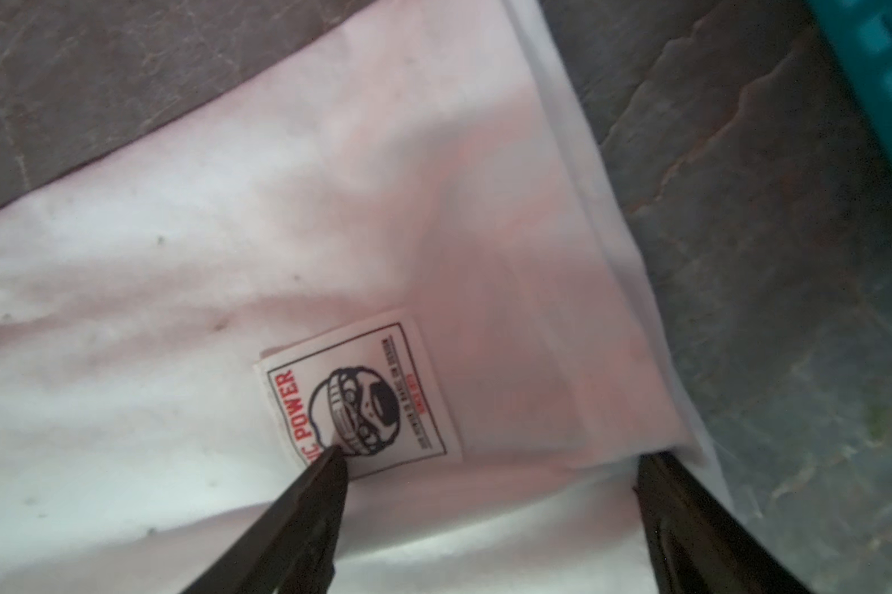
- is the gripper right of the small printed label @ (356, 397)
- yes
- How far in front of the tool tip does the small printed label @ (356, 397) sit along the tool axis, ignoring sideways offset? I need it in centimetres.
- Approx. 1.3 centimetres.
